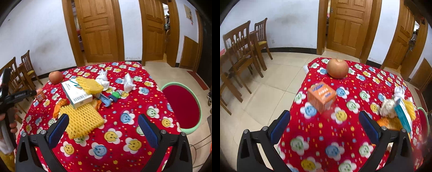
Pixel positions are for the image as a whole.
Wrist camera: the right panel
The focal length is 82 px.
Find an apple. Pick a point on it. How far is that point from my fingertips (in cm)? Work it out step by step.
Where the fingertips would meet: pixel (324, 108), depth ≈ 13.1 cm
Apple: pixel (337, 68), depth ≈ 24.3 cm
Forward = object depth - fingertip depth = 24.3 - 13.1 = 11.2 cm
Right of the fingertips ≈ 3.9 cm
Down from the fingertips ≈ -9.4 cm
Straight-line distance = √(forward² + right² + down²) = √(11.2² + 3.9² + (-9.4)²) = 15.1 cm
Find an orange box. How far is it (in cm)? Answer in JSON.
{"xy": [321, 98], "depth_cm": 15.8}
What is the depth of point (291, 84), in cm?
99.6
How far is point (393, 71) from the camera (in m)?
1.48
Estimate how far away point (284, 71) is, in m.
1.16
